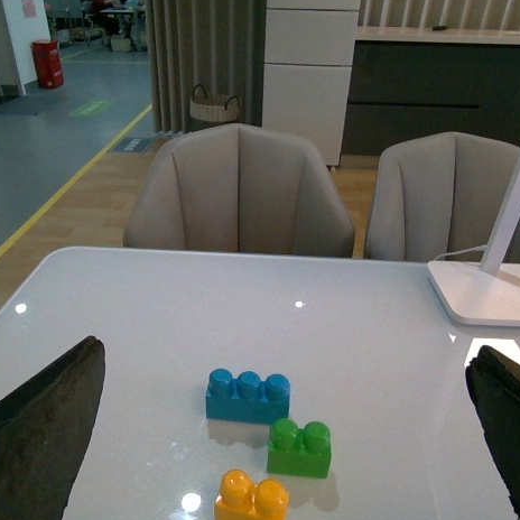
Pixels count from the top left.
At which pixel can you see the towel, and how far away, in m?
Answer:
not in frame
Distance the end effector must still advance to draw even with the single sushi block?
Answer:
no single sushi block in this image
